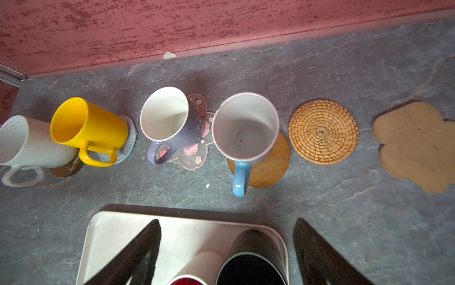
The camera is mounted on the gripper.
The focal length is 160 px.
Along the gripper's pointing direction, would the pink flower coaster seen at column 192, row 156 lie beyond a 400 millimeters advance?
[A] Yes [B] No
-> [B]
The lavender mug seen at column 176, row 135, left or right of the fingertips, and how much?
[A] left by 76 millimeters [B] right by 76 millimeters
-> [A]
Is the lobed cork coaster seen at column 269, row 169 within a radius of 400 millimeters around the gripper fingertips?
[A] No [B] Yes
-> [B]
what's the side-to-side gap from the fingers to the pink flower coaster seen at column 192, row 156
[A] left by 67 millimeters [B] right by 67 millimeters
-> [A]
